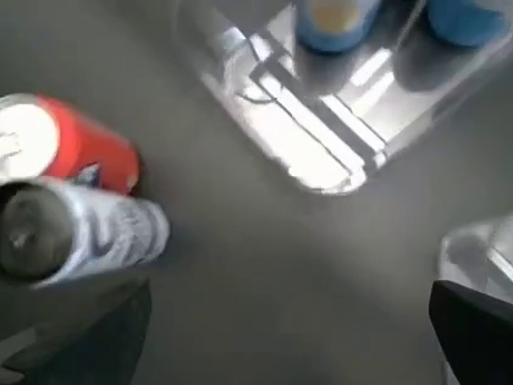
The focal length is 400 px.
Give me the in-plane correction for aiming the gripper at the red can at pixel x=45, y=144.
Answer: left: 13.7 centimetres / up: 1.7 centimetres
For alignment with the silver-white can at pixel x=71, y=232, is a rightward move of the end effector required?
Answer: nope
What's the along-axis gap between the gripper tips and the red can at pixel x=45, y=144?
Answer: 14.1 centimetres
